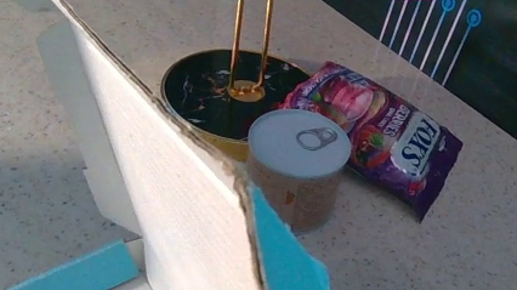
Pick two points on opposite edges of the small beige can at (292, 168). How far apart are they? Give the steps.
Physical size ≈ 6.6 cm
Edges: (249, 156), (339, 182)
Size in the image = √((339 − 249)² + (182 − 156)²) = 94 px
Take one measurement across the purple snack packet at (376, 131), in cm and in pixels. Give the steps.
Physical size ≈ 15.8 cm
Edges: (308, 80), (444, 182)
Size in the image = √((444 − 308)² + (182 − 80)²) = 170 px
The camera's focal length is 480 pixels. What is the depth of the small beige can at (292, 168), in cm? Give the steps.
Depth = focal length × physical size ÷ size in the image = 480 × 6.6 ÷ 94 = 33.7 cm
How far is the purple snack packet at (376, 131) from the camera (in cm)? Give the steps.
Depth = focal length × physical size ÷ size in the image = 480 × 15.8 ÷ 170 = 44.6 cm
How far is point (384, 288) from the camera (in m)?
0.348
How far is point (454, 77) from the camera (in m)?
0.554
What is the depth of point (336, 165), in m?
0.337
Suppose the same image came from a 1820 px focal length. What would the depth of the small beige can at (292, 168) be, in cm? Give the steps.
Depth = focal length × physical size ÷ size in the image = 1820 × 6.6 ÷ 94 = 127.8 cm
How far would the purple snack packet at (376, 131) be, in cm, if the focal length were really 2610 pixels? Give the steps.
Depth = focal length × physical size ÷ size in the image = 2610 × 15.8 ÷ 170 = 242.6 cm
